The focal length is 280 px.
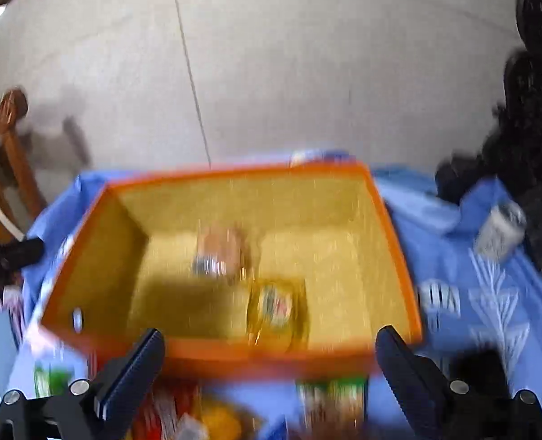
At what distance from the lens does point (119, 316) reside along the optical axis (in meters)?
0.307

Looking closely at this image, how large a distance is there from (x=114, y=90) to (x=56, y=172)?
1.032 feet

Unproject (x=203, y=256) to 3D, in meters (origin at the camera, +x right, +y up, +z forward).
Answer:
(-0.082, -0.043, 0.326)

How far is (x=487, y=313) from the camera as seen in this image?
269 mm

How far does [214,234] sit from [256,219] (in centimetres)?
6.3

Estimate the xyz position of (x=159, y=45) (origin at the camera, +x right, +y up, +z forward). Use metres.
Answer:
(-0.168, 0.273, 0.340)

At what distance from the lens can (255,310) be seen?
0.301 m

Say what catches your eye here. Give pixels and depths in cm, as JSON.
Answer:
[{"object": "can", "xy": [499, 227], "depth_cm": 28.4}, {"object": "yellow soft-bread packet", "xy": [277, 311], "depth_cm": 29.4}]

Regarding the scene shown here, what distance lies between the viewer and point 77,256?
0.257m

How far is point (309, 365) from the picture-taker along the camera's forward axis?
0.617ft

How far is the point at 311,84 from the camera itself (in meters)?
0.371

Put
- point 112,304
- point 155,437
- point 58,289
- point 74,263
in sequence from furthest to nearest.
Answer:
point 112,304
point 74,263
point 58,289
point 155,437

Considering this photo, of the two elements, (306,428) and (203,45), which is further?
(203,45)

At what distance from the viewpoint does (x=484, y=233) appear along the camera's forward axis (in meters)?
0.316

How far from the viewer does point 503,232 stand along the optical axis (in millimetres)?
279

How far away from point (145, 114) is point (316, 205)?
333 millimetres

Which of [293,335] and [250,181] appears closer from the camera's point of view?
[293,335]

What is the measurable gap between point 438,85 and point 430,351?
0.367 metres
